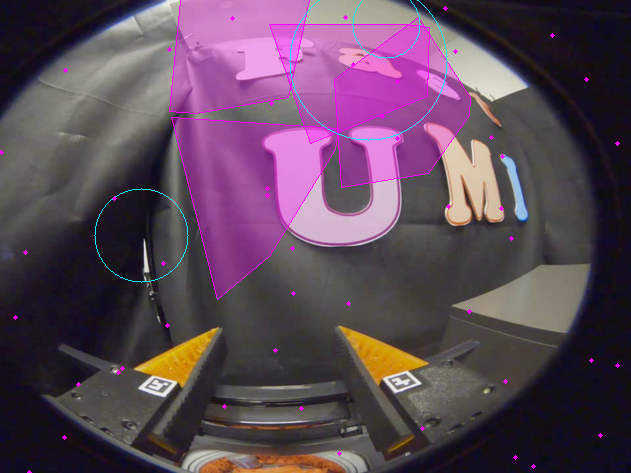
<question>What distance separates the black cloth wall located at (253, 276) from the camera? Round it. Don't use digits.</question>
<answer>Forty-one centimetres.</answer>
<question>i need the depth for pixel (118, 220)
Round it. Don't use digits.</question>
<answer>Twenty-two centimetres.</answer>
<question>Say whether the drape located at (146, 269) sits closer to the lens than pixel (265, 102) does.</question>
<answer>Yes.</answer>
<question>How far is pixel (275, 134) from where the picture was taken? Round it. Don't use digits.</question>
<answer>Forty-two centimetres.</answer>
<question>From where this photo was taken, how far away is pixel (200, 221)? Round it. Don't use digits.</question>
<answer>Thirty-eight centimetres.</answer>
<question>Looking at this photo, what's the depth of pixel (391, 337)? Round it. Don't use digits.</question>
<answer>Forty-four centimetres.</answer>
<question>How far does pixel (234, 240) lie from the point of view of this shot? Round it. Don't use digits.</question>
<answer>Forty-one centimetres.</answer>
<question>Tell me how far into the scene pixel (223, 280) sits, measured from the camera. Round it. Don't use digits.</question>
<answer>Thirty-nine centimetres.</answer>
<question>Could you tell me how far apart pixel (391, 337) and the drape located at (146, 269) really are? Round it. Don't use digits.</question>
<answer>Fifty-six centimetres.</answer>
